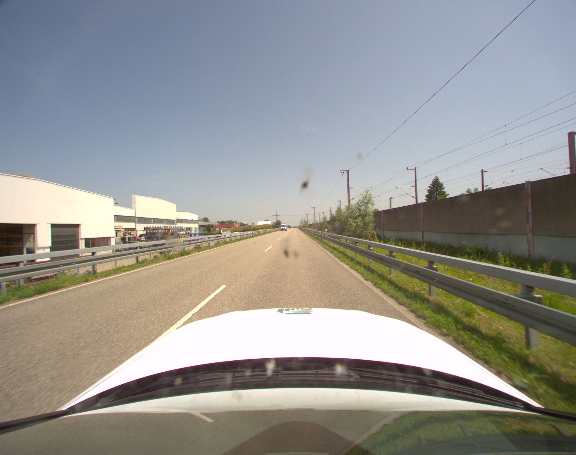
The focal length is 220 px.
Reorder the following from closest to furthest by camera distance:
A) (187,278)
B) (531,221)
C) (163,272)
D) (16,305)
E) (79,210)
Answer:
(16,305) → (187,278) → (163,272) → (531,221) → (79,210)

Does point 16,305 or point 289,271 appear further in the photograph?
point 289,271

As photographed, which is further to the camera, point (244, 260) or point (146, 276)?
point (244, 260)

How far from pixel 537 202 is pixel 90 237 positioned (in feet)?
138

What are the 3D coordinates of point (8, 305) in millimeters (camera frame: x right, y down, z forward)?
(-5571, 1530, 4230)

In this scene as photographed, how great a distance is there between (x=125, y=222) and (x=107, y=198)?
19266 millimetres

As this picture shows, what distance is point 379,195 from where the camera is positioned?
127 ft

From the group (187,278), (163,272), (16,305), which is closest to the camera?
(16,305)

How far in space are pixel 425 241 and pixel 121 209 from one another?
185ft

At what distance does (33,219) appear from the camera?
873 inches

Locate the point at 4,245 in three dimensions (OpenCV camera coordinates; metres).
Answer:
(-29.86, 1.99, 22.36)

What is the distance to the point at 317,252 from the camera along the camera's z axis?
501 inches

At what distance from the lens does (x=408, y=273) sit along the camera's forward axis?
16.6 feet

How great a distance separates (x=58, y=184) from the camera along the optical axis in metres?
24.8

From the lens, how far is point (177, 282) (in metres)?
5.92

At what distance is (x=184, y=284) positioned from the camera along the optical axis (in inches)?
221

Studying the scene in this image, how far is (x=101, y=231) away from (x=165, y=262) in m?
30.2

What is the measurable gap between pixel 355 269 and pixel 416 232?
1280 centimetres

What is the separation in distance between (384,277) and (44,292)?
844 cm

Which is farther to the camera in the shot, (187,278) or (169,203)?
(169,203)

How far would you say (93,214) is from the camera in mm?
29315

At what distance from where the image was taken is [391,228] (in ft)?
72.1

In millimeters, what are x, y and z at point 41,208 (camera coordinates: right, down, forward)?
(-26669, -1903, 22931)
